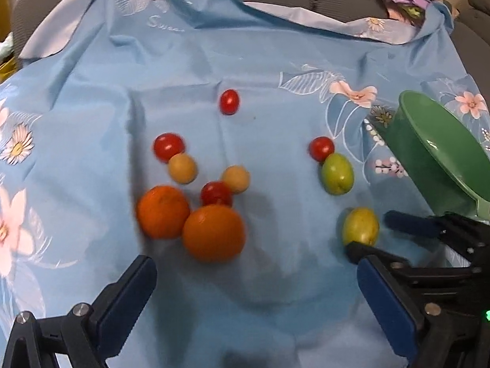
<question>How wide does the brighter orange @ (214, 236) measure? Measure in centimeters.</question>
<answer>It's about 4.4 cm across.</answer>
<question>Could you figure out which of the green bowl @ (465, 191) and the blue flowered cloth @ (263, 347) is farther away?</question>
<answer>The green bowl sits farther back.</answer>
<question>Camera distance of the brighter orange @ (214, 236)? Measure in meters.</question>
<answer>Around 0.156 m.</answer>
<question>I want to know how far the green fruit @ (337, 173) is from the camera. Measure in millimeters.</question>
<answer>The green fruit @ (337, 173) sits about 230 mm away.</answer>
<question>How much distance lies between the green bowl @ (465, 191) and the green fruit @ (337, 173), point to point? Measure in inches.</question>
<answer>It comes to 5.7 in.</answer>
